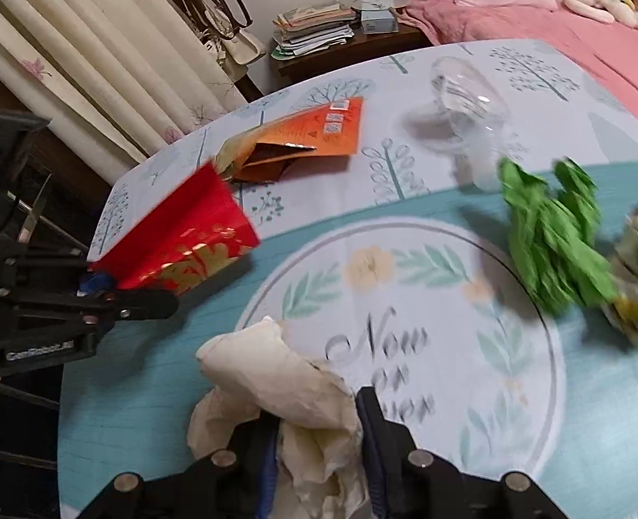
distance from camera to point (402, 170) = 22.7cm
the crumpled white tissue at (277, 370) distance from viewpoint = 9.3cm
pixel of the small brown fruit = No small brown fruit in view
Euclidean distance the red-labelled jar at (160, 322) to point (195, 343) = No red-labelled jar in this image
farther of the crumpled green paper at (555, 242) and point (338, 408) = The crumpled green paper at (555, 242)
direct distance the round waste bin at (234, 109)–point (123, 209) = Not visible
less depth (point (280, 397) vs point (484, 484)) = Point (484, 484)
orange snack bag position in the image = (309, 135)
